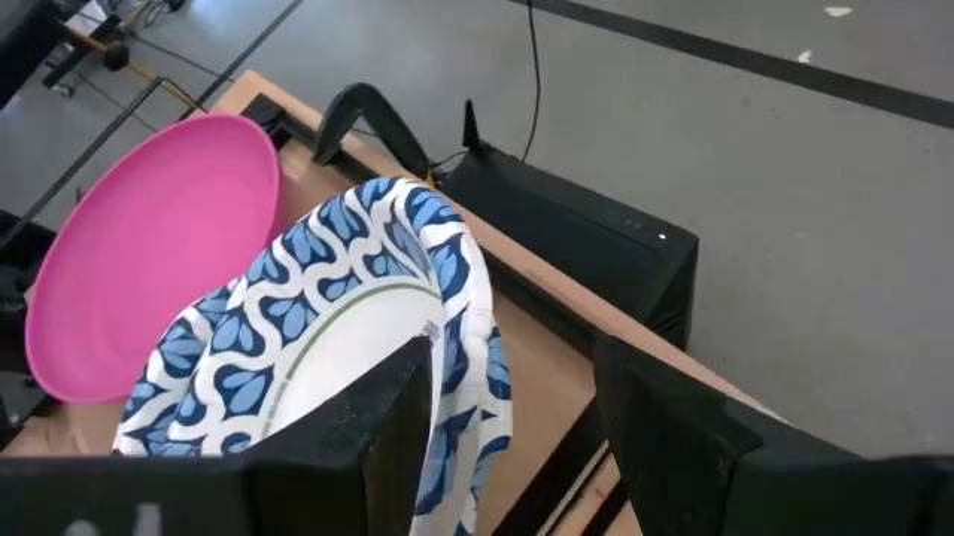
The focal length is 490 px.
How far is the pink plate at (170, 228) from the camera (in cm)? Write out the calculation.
Physical size ≈ 19.0 cm
Opposite edges: (34, 373), (259, 131)
Apparent size = √((259 - 34)² + (373 - 131)²) = 330 px
Distance = focal length · physical size / apparent size = 490 · 19.0 / 330 = 28.2 cm
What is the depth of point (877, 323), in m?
0.979
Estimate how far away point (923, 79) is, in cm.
115.8
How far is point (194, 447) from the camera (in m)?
0.208
